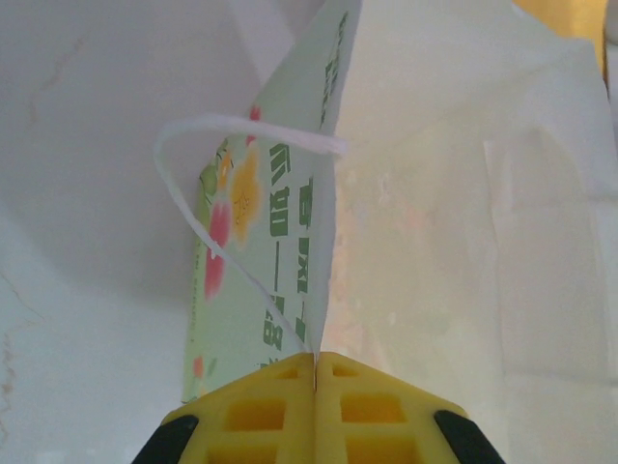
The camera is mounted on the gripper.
the surface at column 73, row 206 distance from viewpoint (inches)	12
the surface at column 113, row 93 behind the surface at column 220, row 394 (depth) (inches)	10
the surface at column 284, row 388 observed depth (inches)	3
the surface at column 289, row 373 distance from viewpoint (inches)	3
